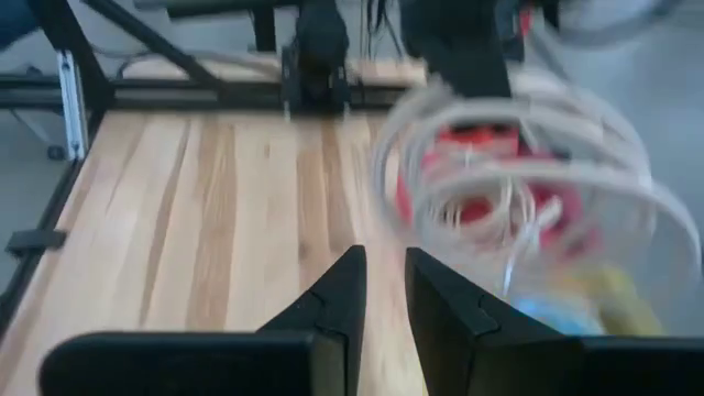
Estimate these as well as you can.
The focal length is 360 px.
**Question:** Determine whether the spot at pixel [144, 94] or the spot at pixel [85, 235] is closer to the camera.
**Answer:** spot at pixel [85, 235]

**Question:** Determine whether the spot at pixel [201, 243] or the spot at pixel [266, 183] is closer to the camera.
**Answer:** spot at pixel [201, 243]

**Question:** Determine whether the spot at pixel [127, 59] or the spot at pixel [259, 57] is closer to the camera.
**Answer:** spot at pixel [127, 59]

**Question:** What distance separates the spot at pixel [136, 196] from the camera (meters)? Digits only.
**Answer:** 0.517

